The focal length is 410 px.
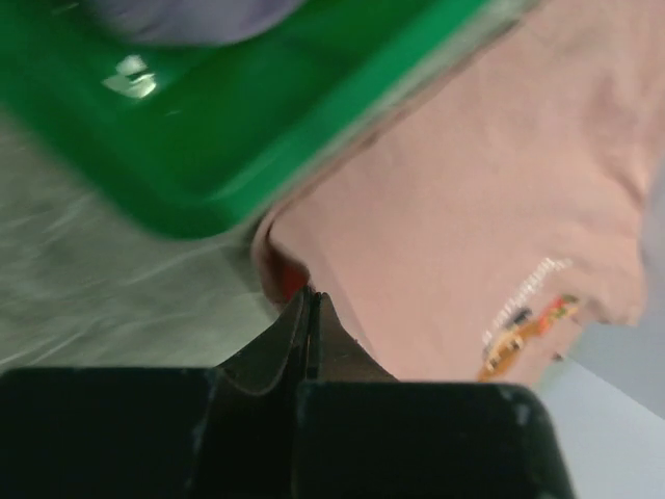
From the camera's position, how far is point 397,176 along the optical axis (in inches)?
9.16

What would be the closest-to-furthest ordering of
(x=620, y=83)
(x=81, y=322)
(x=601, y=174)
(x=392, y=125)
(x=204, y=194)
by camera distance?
(x=204, y=194)
(x=81, y=322)
(x=392, y=125)
(x=620, y=83)
(x=601, y=174)

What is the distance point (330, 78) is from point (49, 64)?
59mm

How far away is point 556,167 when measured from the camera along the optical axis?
32.0 cm

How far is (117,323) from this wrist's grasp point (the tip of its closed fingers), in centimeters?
8.2

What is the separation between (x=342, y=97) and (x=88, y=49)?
0.07m

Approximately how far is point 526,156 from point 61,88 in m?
0.30

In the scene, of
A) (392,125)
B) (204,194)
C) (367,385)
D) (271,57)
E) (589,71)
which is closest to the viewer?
(367,385)

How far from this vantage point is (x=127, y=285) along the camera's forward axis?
0.16m

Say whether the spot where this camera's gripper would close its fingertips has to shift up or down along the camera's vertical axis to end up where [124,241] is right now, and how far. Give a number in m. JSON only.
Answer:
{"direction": "up", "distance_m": 0.021}

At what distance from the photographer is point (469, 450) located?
30 mm

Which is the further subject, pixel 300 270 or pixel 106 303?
pixel 300 270

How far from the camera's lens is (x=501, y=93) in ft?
0.81

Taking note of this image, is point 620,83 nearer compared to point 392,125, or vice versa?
point 392,125

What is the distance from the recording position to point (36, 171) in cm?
12.1

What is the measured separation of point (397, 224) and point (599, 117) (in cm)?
20.5

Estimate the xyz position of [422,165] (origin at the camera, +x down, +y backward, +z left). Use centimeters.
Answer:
(-5.1, -23.9, -5.4)

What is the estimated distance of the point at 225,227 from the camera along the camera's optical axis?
96 mm

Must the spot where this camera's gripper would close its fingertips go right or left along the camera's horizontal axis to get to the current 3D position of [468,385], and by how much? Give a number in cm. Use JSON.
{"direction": "right", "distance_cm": 1.7}

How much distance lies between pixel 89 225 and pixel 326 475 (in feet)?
0.45

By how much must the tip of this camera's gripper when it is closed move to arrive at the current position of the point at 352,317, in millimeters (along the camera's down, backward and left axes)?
(24, -108, -20)

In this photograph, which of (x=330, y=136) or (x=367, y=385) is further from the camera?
(x=330, y=136)

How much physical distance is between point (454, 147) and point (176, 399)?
244mm

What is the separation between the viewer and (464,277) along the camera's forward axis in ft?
1.04

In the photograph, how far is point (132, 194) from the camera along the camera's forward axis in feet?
0.27

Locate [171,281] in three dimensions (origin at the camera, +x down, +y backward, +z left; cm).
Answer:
(1.2, -16.8, 6.6)

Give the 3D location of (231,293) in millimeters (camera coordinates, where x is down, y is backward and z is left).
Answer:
(19, -191, 47)
